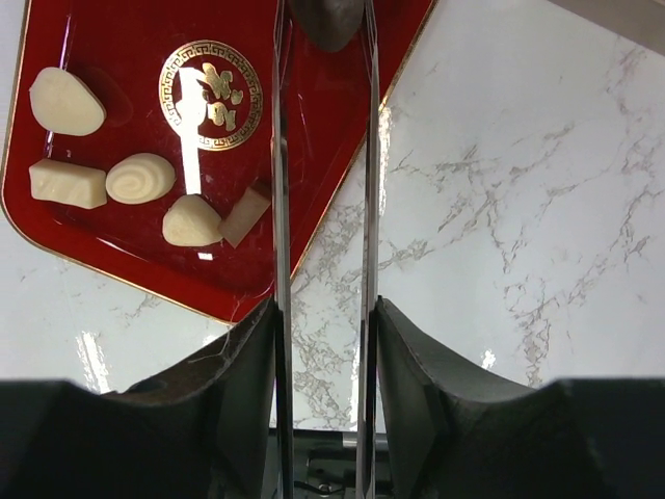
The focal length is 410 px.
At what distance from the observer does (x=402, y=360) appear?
0.089 meters

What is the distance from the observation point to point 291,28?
201mm

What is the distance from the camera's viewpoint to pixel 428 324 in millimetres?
276

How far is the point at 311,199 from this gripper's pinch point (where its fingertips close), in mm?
101

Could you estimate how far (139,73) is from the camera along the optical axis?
0.691 feet

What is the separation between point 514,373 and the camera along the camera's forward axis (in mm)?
292

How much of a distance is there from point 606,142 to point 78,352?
36.9cm

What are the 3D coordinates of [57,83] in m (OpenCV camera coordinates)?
(-0.133, -0.081, 0.196)

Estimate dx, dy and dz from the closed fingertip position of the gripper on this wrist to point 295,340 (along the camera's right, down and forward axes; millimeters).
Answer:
(-22, 42, 135)

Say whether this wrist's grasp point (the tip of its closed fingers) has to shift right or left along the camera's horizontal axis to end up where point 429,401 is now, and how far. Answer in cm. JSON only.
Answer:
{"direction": "right", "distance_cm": 1.8}

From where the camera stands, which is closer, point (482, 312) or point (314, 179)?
point (314, 179)

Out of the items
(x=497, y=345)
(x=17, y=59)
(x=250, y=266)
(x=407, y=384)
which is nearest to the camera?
(x=407, y=384)

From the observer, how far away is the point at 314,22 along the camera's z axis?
163mm

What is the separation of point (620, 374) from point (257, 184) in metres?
0.289

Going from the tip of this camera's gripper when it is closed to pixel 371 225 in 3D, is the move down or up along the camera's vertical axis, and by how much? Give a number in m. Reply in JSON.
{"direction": "up", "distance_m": 0.036}

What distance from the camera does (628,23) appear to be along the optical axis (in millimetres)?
197

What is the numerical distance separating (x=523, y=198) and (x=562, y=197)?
0.023 metres

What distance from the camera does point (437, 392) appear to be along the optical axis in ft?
0.213

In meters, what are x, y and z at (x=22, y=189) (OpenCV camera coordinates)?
(-0.174, -0.034, 0.227)

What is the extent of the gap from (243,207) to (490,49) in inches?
5.98

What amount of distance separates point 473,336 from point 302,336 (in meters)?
0.118

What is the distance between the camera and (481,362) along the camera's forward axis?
0.947ft

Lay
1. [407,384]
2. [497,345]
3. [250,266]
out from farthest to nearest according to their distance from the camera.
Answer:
[497,345]
[250,266]
[407,384]

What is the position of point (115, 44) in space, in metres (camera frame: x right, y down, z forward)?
(-0.110, -0.105, 0.205)

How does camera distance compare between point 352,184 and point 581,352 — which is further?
point 581,352

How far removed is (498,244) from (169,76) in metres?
0.211
